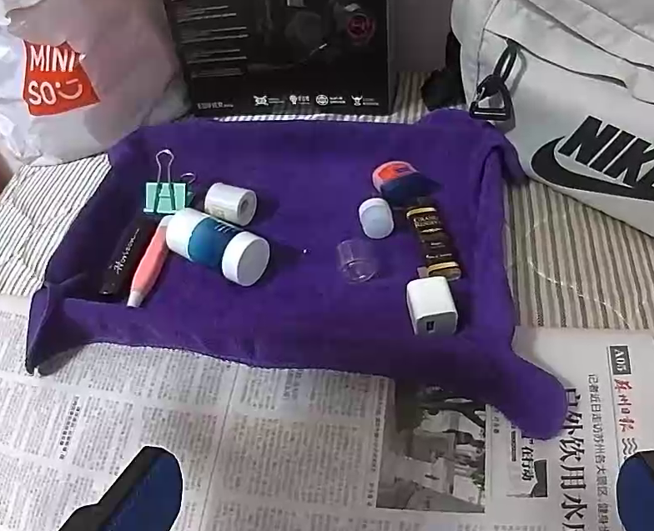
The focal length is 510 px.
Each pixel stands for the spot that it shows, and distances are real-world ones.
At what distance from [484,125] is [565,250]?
119 mm

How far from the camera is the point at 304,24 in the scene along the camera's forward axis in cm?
43.0

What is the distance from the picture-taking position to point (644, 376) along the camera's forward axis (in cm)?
27.2

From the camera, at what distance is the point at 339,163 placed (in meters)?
0.433

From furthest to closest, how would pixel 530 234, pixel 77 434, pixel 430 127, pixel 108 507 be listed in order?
pixel 430 127, pixel 530 234, pixel 77 434, pixel 108 507

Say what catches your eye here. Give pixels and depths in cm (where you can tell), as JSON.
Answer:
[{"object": "white charger cube", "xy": [430, 304], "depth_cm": 30.5}, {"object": "blue-and-white bottle", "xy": [217, 246], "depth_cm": 35.3}, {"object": "purple towel", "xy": [305, 321]}]

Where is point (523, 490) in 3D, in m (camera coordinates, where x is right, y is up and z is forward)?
(0.107, -0.126, 0.251)

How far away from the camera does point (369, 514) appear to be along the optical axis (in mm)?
257

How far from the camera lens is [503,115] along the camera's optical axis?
0.365 metres

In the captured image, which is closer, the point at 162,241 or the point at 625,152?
the point at 625,152

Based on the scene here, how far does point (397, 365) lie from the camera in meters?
0.296

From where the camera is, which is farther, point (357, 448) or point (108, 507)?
point (357, 448)

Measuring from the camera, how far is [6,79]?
1.439ft

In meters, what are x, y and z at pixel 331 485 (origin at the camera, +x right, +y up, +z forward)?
(0.000, -0.124, 0.272)

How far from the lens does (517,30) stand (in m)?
0.332

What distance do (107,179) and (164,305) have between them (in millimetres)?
146

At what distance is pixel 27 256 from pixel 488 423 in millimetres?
429

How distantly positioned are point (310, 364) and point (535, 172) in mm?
236
